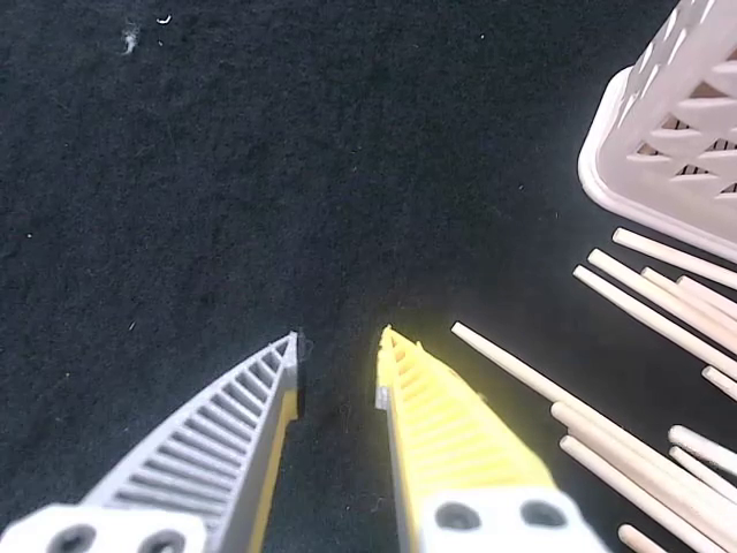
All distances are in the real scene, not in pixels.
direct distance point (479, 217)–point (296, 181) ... 7.4 cm.
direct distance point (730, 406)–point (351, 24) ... 21.1 cm.
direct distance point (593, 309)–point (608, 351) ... 1.6 cm.
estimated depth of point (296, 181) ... 21.0 cm.
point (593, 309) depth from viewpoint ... 19.4 cm.
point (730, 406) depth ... 18.1 cm.
